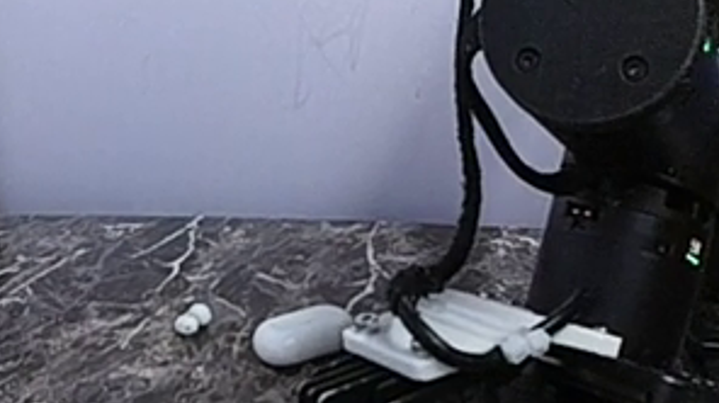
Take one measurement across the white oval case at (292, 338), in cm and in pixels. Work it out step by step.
Physical size ≈ 6.3 cm
Edge pixels: (254, 350), (350, 322)
Size in the image = sqrt((350 - 254)^2 + (350 - 322)^2) = 100 px
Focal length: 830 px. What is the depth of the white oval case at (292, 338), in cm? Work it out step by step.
Depth = focal length * physical size / size in the image = 830 * 6.3 / 100 = 52.3 cm
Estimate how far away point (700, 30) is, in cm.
16.8
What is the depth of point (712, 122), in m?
0.210
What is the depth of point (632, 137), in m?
0.189
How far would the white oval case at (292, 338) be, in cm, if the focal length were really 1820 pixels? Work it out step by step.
Depth = focal length * physical size / size in the image = 1820 * 6.3 / 100 = 114.7 cm
